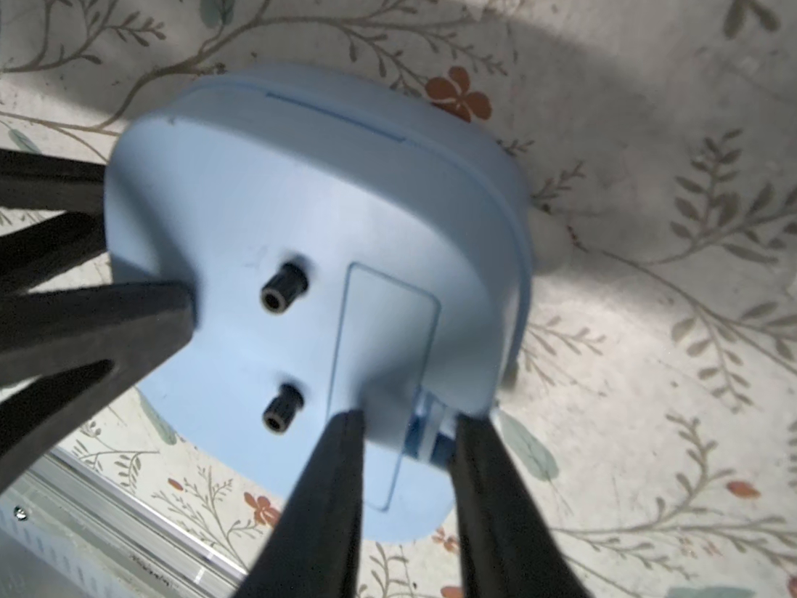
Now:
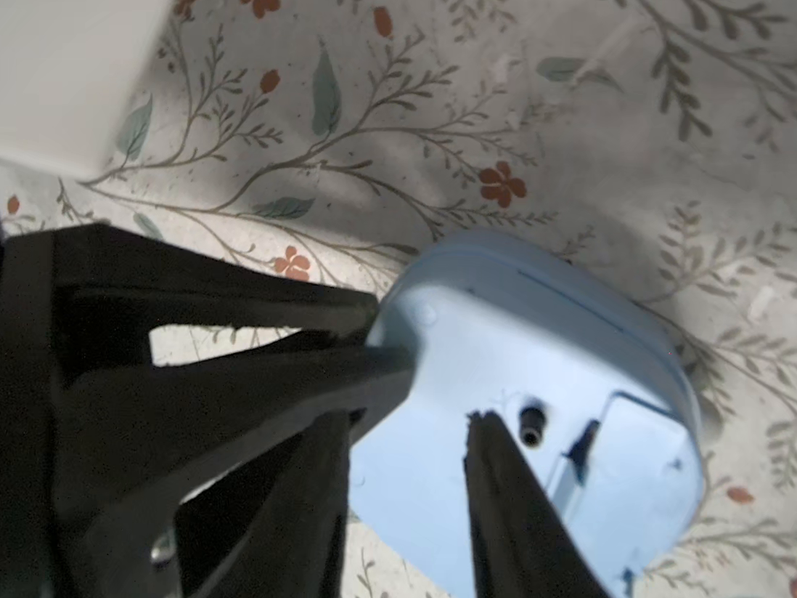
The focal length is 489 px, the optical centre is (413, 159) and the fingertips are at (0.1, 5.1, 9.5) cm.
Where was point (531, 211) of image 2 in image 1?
[497, 139]
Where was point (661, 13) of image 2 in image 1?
out of view
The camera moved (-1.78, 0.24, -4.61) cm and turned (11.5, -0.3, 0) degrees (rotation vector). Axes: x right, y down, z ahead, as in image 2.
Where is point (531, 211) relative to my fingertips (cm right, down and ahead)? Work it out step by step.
Same point in image 1: (497, 139)
Lens distortion: small
Without the rotation = (497, 139) rotated by (-11.5, 0.3, 0) degrees = (501, 238)
Disparity in x = 501 - 531 = -30 px
Pixels from centre = 501 - 413 = 88 px
Depth = (focal length × move right - pixels from centre × move ahead) / disparity = (489 × (-1.78) - 88 × (-4.61)) / (-30) = (-870.42 - (-405.68)) / (-30) = -464.74 / (-30) = 15.5 cm
Right of the camera ≈ 3.8 cm
Down from the camera ≈ 1.5 cm
From the fingertips = (right, down, depth) - fingertips = (3.8, 1.5, 15.5) - (0.1, 5.1, 9.5) = (3.7, -3.6, 6.0) cm
Between the fingers? no
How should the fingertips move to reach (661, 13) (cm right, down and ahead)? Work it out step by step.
Same point in image 1: out of view, so can't triangulate
Estimated depth ≈ 13.2 cm
Right of the camera ≈ 6.7 cm
Down from the camera ≈ -3.7 cm
From the fingertips = (right, down, depth) - fingertips = (6.7, -3.7, 13.2) - (0.1, 5.1, 9.5) = (6.6, -8.8, 3.7) cm
Between the fingers? no
